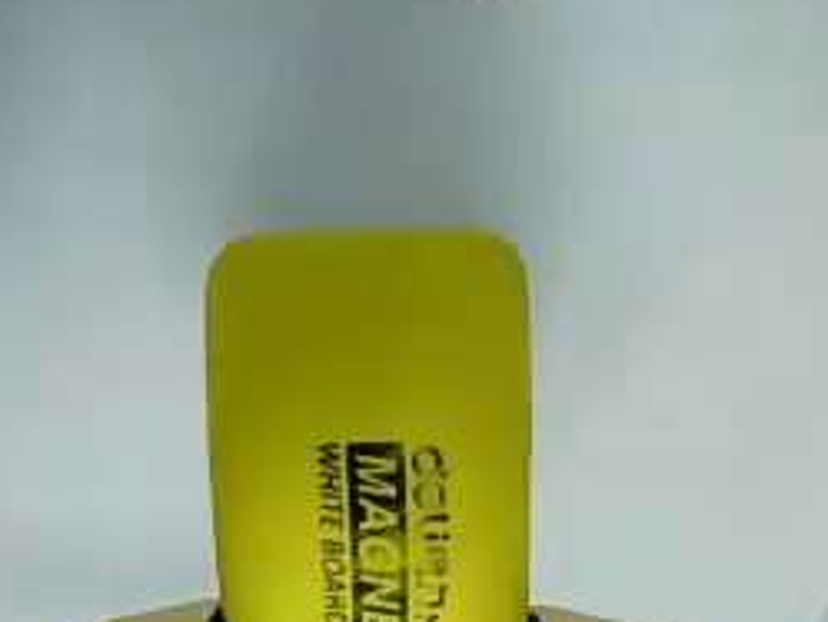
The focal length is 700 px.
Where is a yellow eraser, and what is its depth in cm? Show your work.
Pixel: (370, 354)
Endpoints: (217, 547), (527, 547)
Size in the image = 527 - 217 = 310 px
Real size ≈ 4.3 cm
Distance = focal length · real size / size in the image = 700 · 4.3 / 310 = 9.7 cm
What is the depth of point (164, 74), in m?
0.235
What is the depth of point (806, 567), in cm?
23.1
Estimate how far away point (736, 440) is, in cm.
23.3
